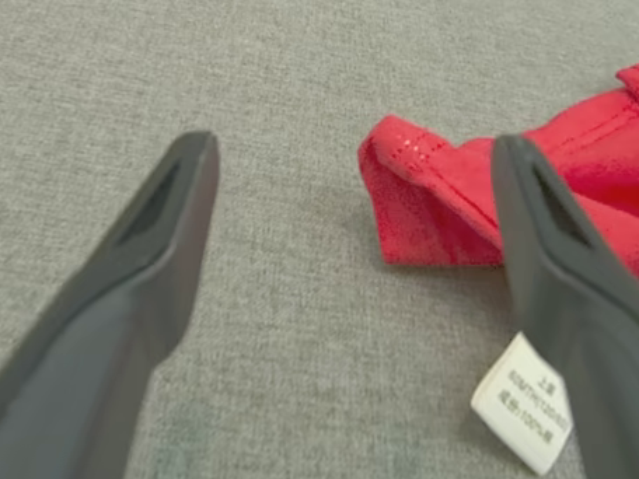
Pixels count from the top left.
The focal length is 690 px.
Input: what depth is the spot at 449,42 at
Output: About 25.6 centimetres
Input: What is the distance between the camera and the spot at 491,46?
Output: About 26.1 centimetres
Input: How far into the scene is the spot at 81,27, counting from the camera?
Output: About 21.7 centimetres
